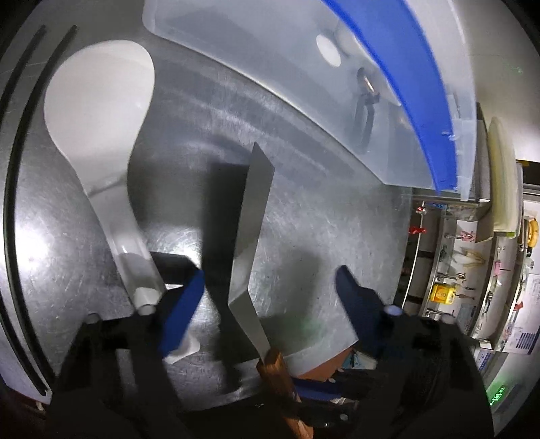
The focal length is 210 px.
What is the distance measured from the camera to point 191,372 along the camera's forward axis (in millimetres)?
131

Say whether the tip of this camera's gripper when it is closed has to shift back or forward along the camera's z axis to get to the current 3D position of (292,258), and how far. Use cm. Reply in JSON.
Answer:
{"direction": "forward", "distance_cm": 6.0}

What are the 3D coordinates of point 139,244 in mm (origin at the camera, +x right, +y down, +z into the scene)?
(-75, 14, 102)

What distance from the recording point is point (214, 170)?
0.136 metres

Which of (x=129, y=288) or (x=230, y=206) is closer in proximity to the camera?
(x=129, y=288)

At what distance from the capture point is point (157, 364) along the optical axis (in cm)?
4.9

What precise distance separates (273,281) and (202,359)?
95 millimetres

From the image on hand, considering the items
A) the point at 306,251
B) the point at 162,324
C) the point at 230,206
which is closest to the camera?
the point at 162,324

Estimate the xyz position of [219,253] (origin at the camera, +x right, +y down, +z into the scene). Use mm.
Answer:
(-36, 24, 144)

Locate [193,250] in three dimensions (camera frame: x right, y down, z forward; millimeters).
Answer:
(-50, 20, 132)

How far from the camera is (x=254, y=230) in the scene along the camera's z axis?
0.513 feet

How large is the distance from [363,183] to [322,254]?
0.128 m

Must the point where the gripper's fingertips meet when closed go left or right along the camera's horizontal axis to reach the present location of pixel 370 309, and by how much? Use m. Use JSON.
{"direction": "right", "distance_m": 0.044}

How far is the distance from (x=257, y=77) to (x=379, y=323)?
0.603ft

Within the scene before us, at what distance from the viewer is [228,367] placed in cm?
15.5

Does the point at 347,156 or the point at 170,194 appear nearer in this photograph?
the point at 170,194

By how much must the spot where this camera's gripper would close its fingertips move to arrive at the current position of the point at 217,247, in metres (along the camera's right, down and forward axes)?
(-0.036, -0.016, 0.013)

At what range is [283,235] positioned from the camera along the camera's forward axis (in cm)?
18.1

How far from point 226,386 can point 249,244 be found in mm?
150

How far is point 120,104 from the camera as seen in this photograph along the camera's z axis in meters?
0.086

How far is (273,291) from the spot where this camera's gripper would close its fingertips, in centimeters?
5.8

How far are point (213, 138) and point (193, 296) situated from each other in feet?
0.337

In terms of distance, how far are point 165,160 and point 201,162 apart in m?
0.025

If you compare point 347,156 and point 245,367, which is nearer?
point 245,367

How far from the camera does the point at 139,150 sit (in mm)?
102

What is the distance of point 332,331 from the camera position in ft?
0.865

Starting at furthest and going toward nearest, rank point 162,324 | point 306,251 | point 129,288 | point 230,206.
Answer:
point 306,251
point 230,206
point 129,288
point 162,324
